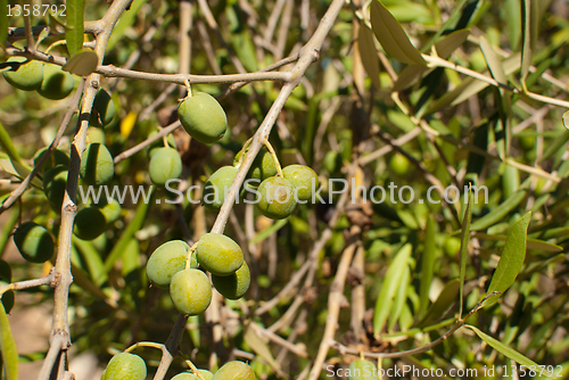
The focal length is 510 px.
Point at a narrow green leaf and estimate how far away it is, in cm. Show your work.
Pixel: (464, 248)
Endpoints: (459, 316), (469, 189)
Size in the image = sqrt((469 - 459)^2 + (316 - 189)^2) = 127 px
True size ≈ 5.6 cm
Depth = focal length * true size / size in the image = 510 * 5.6 / 127 = 22.5 cm
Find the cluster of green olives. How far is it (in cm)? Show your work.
Pixel: (269, 188)
Endpoints: (205, 184), (315, 187)
Size in the image = sqrt((315 - 205)^2 + (187 - 184)^2) = 110 px
True size ≈ 4.4 cm
Depth = focal length * true size / size in the image = 510 * 4.4 / 110 = 20.4 cm
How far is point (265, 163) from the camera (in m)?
0.21
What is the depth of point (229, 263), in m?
0.18
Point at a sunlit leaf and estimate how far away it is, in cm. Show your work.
Pixel: (510, 258)
Endpoints: (491, 304), (528, 213)
Size in the image = sqrt((528 - 491)^2 + (304 - 213)^2) = 98 px
True size ≈ 4.0 cm
Depth = focal length * true size / size in the image = 510 * 4.0 / 98 = 20.8 cm
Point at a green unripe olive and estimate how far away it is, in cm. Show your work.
Pixel: (203, 117)
Endpoints: (186, 98), (220, 138)
Size in the image = sqrt((220 - 186)^2 + (138 - 98)^2) = 52 px
True size ≈ 2.0 cm
Depth = focal length * true size / size in the image = 510 * 2.0 / 52 = 19.6 cm
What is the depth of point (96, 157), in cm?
22.6
